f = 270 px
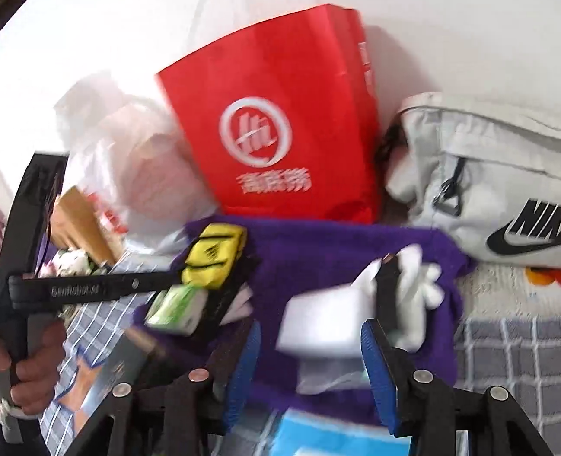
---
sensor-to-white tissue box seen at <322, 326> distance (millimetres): 190
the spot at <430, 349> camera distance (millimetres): 167
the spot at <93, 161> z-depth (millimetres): 302
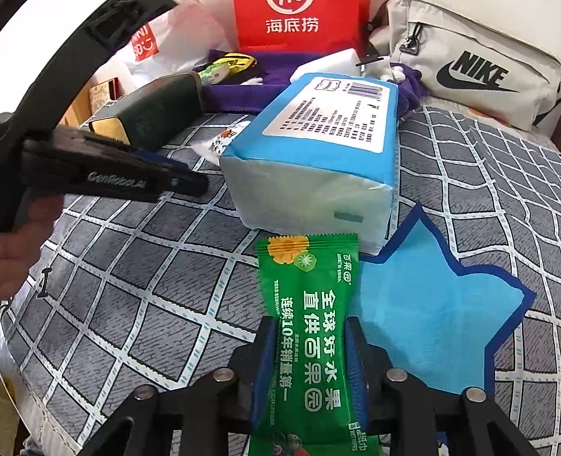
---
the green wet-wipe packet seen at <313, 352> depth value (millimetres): 107
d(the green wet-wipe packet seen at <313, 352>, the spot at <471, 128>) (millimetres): 333
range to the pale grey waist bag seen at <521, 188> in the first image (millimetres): 170
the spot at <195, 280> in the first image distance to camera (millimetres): 306
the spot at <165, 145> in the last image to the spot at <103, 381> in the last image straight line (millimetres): 239
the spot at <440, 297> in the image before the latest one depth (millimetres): 189
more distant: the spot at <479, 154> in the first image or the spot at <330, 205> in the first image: spot at <330, 205> in the first image
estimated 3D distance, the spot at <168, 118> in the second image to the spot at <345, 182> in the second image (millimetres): 232
